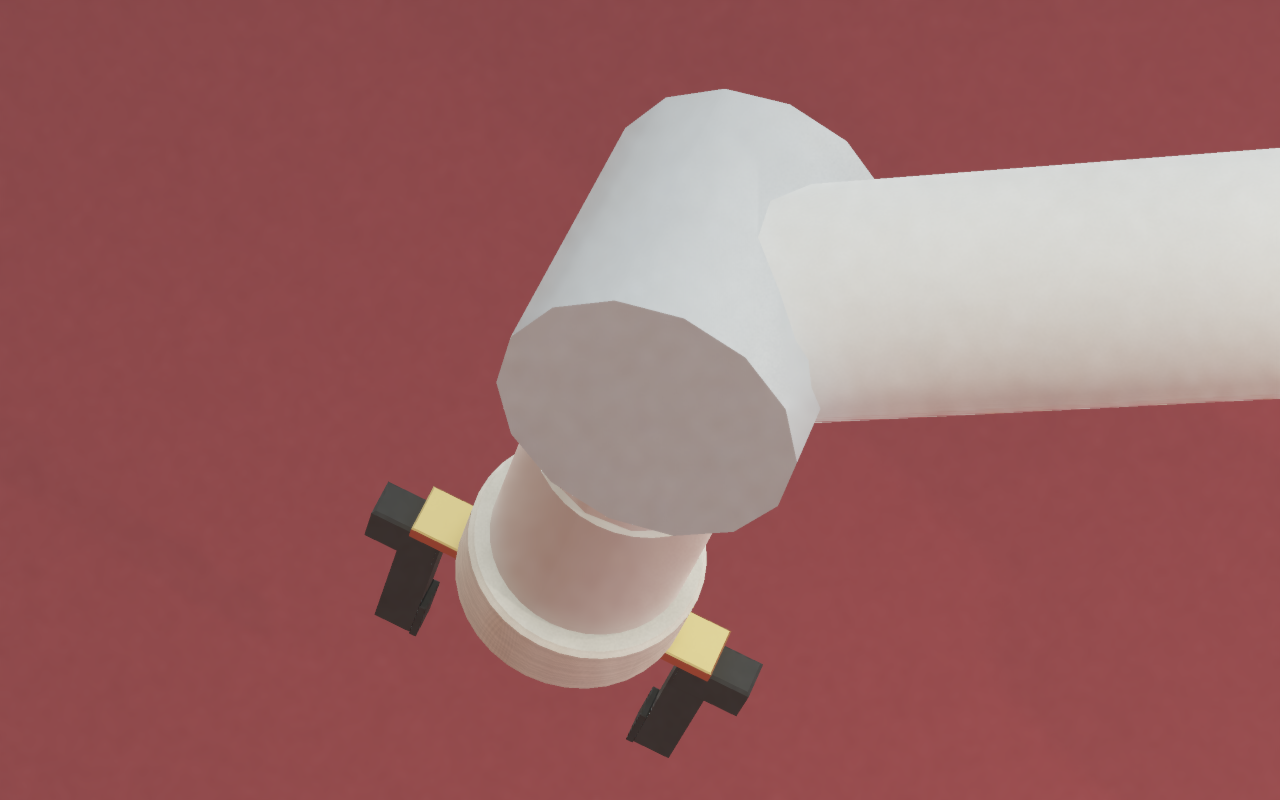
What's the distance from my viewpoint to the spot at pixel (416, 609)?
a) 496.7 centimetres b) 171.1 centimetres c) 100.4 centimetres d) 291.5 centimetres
c
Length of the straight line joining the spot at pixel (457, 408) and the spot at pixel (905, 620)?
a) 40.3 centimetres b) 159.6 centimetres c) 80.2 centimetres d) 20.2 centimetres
d
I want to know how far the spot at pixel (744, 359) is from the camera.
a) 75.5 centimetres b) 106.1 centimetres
a
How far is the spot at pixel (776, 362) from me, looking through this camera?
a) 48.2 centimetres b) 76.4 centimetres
b
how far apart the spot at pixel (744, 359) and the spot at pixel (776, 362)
1.2 centimetres
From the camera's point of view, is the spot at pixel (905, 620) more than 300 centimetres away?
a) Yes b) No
b
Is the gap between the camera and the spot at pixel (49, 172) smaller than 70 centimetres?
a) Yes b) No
b
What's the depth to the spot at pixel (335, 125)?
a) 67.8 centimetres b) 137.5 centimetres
b
